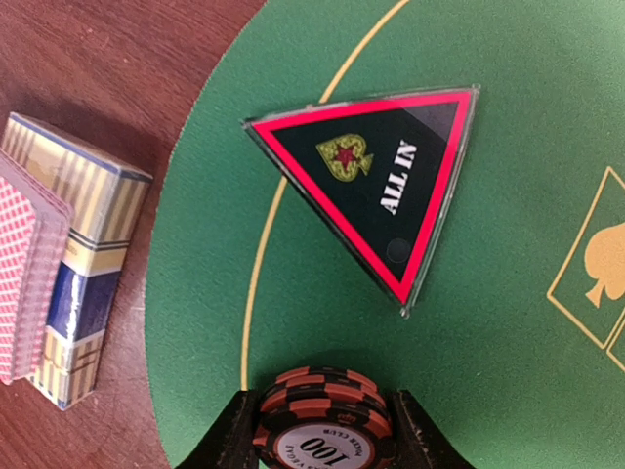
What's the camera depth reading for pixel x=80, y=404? 103 mm
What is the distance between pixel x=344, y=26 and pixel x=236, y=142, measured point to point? 50 mm
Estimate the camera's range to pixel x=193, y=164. 95 mm
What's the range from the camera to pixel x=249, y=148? 94 mm
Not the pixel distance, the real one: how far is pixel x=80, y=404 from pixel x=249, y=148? 127 mm
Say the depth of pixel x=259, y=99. 93 mm
